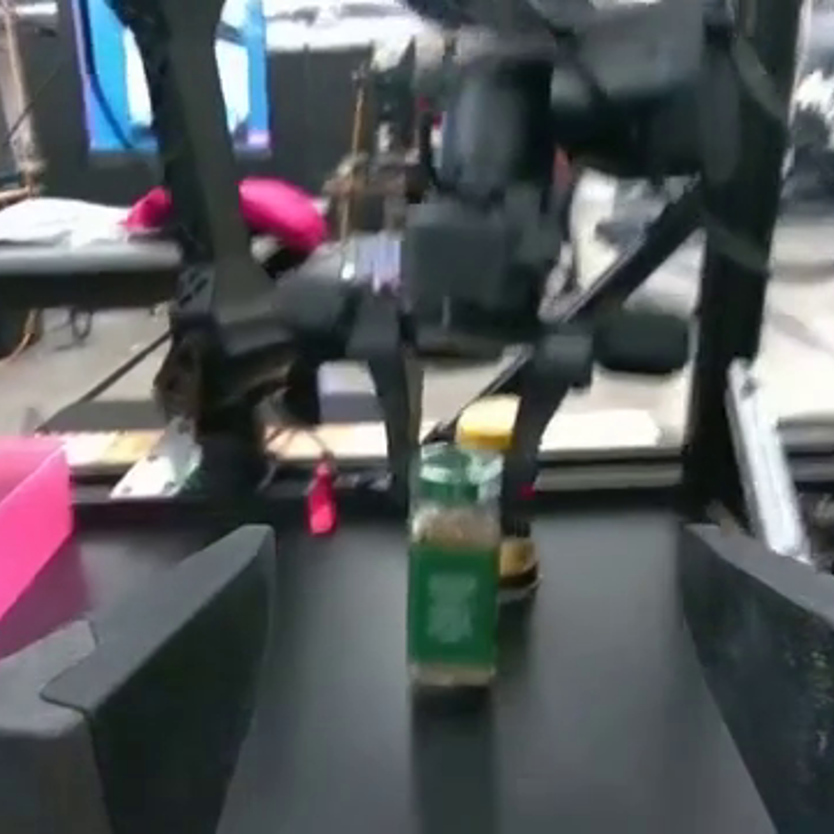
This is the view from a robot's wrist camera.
- the lid located at (485, 425) horizontal offset from tool tip: Right 3 cm.
- forward gap from the fingertips along the gripper's pointing direction to the green-lidded jar located at (455, 508): 20 cm.
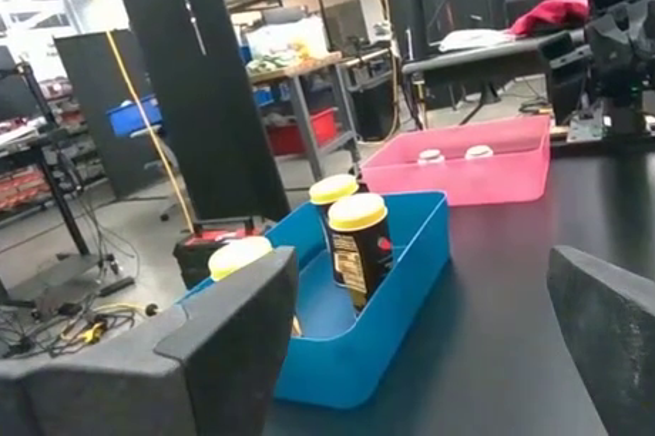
- the blue bin located at (345, 349) horizontal offset from tool tip: Left 4 cm.
- forward gap from the fingertips along the gripper's pointing direction to the yellow lid located at (358, 213): 26 cm.
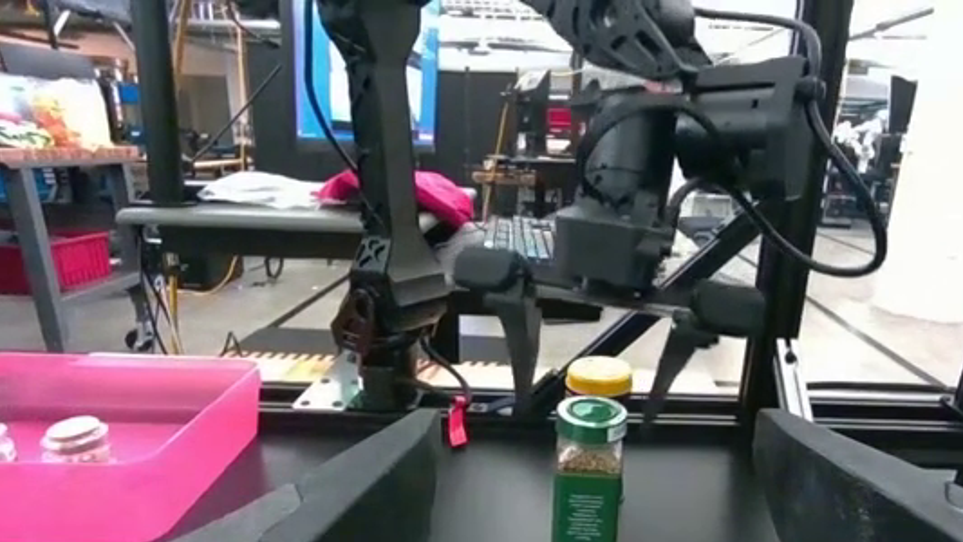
- forward gap from the fingertips along the gripper's pointing direction to the yellow lid: 28 cm.
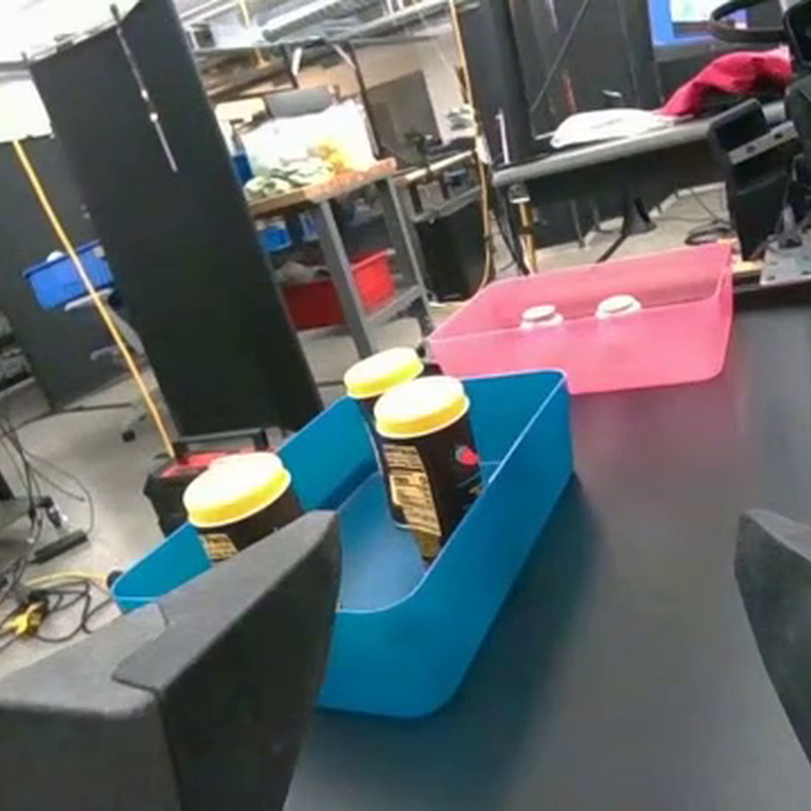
- forward gap from the fingertips along the gripper's pointing direction to the blue bin located at (415, 616): 16 cm.
